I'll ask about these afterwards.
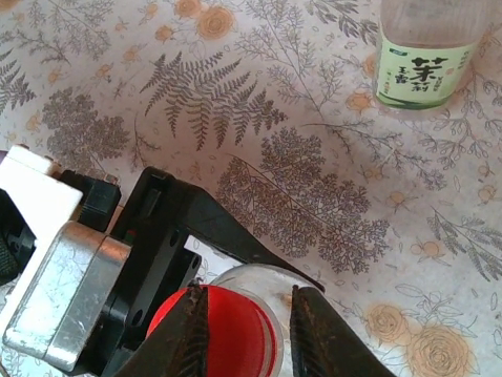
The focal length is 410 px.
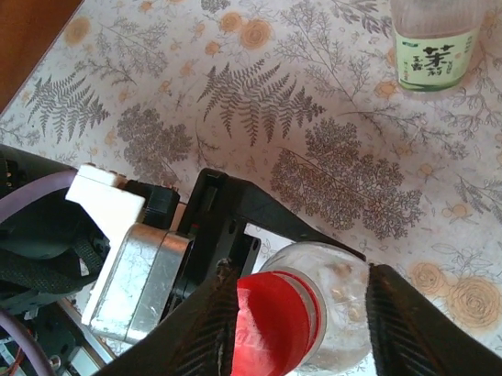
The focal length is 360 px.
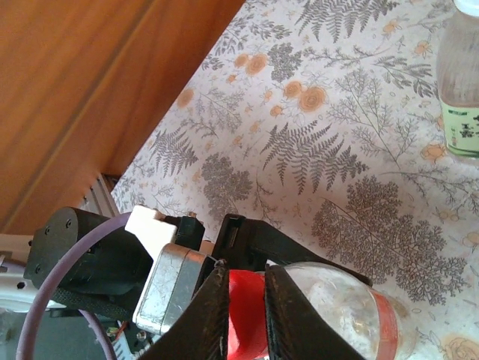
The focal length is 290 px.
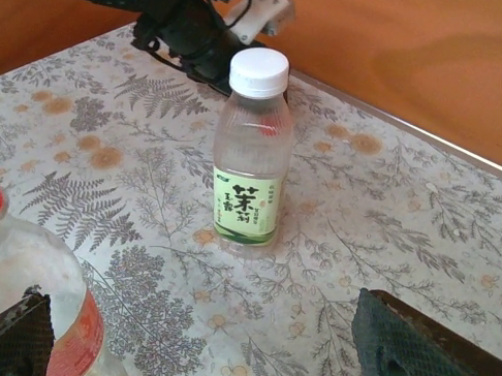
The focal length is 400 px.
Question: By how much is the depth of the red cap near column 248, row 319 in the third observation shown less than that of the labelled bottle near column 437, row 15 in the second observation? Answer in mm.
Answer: 129 millimetres.

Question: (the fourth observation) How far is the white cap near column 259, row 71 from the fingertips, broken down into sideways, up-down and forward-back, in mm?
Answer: Right 39 millimetres / up 15 millimetres / forward 197 millimetres.

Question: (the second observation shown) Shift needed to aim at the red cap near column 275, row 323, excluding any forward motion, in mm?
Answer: Left 8 millimetres / down 15 millimetres.

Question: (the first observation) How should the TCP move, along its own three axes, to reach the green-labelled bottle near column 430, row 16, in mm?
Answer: Right 101 millimetres / up 48 millimetres / forward 167 millimetres.

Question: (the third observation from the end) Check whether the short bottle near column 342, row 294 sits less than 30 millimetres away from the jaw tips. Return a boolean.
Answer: False

